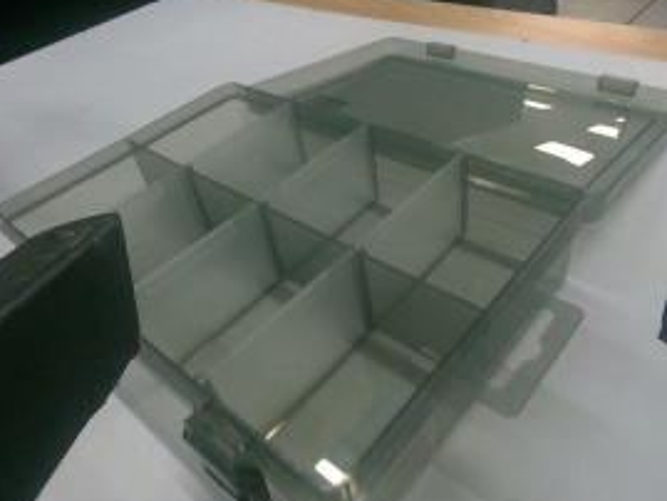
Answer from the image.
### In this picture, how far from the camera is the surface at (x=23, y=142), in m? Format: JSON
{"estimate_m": 0.37}

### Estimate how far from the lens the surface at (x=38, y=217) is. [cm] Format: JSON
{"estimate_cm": 24}

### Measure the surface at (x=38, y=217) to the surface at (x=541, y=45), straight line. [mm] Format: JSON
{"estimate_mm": 322}

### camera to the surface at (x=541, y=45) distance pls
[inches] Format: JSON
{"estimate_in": 14}

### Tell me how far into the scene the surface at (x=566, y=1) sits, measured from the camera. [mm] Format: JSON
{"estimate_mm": 2180}

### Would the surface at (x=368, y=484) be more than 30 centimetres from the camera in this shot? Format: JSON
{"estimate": false}

